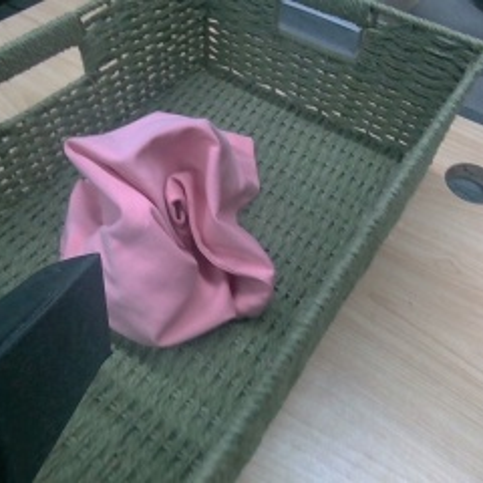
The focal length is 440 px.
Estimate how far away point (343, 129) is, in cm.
41.4
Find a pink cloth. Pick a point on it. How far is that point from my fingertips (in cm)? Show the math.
Where the fingertips would meet: at (299, 266), depth ≈ 11.2 cm
Pink cloth: at (166, 226), depth ≈ 24.9 cm
Ahead = object depth - fingertip depth = 24.9 - 11.2 = 13.7 cm
Right of the fingertips ≈ -6.5 cm
Down from the fingertips ≈ -1.5 cm
Distance = √(ahead² + right² + down²) = √(13.7² + (-6.5)² + (-1.5)²) = 15.2 cm
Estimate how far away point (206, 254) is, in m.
0.27
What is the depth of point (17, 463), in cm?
6.3
